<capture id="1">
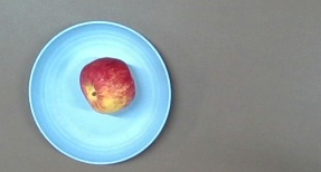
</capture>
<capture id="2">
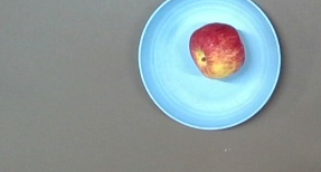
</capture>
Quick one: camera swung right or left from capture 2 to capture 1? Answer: Right
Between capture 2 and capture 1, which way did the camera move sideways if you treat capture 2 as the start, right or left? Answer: Right
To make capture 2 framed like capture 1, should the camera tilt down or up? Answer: Up
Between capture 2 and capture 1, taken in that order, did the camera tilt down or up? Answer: Up
